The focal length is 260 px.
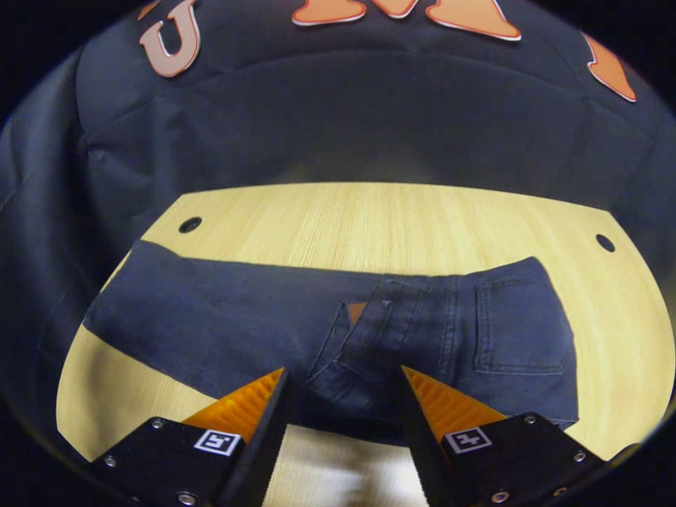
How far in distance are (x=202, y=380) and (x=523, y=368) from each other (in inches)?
11.82

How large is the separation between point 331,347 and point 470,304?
14.0 centimetres

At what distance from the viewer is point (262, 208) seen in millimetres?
474

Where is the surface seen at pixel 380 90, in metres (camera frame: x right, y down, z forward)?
(0.068, -0.299, 0.330)

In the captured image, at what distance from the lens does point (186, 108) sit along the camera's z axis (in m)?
0.400

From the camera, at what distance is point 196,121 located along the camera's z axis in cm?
42.8

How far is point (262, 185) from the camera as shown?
551 mm

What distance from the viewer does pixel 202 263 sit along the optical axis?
32.7cm

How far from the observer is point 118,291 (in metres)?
0.295

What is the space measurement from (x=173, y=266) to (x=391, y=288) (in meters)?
0.310

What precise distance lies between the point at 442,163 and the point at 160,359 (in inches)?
21.66

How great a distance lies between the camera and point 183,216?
489 millimetres

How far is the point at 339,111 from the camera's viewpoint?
37.7 cm

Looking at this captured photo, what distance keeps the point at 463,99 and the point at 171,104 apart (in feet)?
1.941

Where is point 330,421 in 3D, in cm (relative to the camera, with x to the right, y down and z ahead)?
(-0.6, 14.8, 15.8)

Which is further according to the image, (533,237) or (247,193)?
(247,193)

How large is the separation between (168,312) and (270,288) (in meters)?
0.143

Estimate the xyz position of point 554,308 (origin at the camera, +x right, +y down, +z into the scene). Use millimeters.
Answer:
(223, 59, 186)

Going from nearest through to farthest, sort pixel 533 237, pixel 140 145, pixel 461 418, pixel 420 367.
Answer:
pixel 461 418
pixel 420 367
pixel 533 237
pixel 140 145

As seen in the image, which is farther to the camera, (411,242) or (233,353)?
(411,242)

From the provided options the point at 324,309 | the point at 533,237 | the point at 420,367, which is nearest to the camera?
the point at 420,367

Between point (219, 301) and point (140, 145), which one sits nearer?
point (219, 301)

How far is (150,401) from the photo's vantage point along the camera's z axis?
17.8cm
